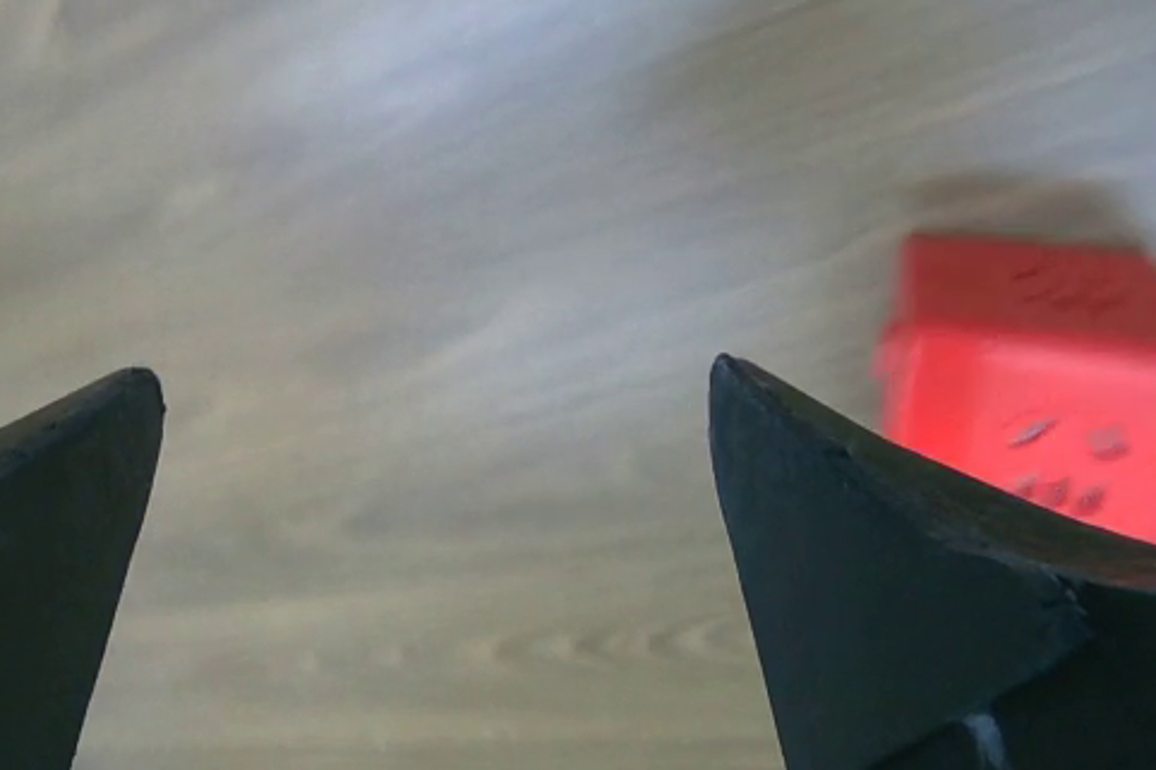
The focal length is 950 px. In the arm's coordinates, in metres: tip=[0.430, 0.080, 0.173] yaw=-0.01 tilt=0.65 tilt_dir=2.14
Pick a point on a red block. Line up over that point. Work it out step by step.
Red block: pixel (1054, 370)
Where the gripper would land: (635, 178)
Offset right in the picture ≈ 0.100 m
Offset up in the picture ≈ -0.018 m
Picture right, in the arm's axes = (cos(yaw), sin(yaw)) = (cos(-0.01), sin(-0.01)) = (1.000, -0.010)
Picture up, in the arm's axes = (-sin(yaw), cos(yaw)) = (0.010, 1.000)
Move = offset right × picture right + offset up × picture up = 0.100 × (1.000, -0.010) + (-0.018) × (0.010, 1.000) = (0.100, -0.019) m
Target = tip + move = (0.430, 0.080) + (0.100, -0.019) = (0.530, 0.061) m
Distance to move = √(0.100² + (-0.019)²) = 0.102 m
Lined up before moving (within 0.02 m)? 0.102 ≥ 0.02, so no
